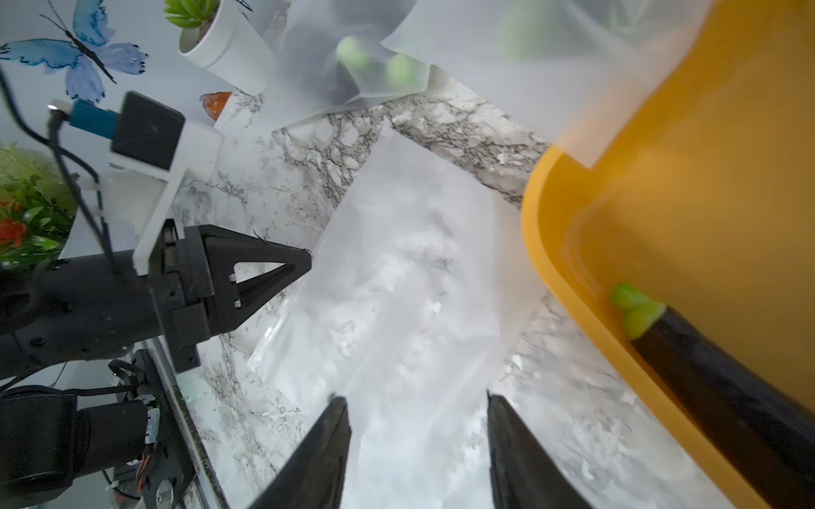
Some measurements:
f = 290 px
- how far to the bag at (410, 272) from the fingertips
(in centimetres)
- Something like 15.3 cm.
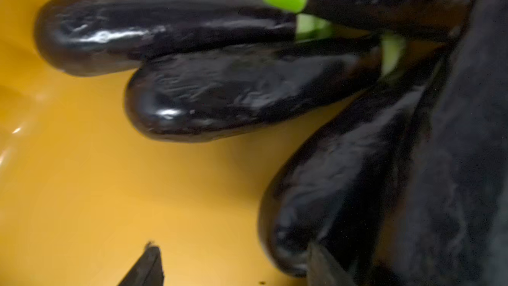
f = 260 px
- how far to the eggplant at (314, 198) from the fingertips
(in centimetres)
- Something like 4.1 cm.
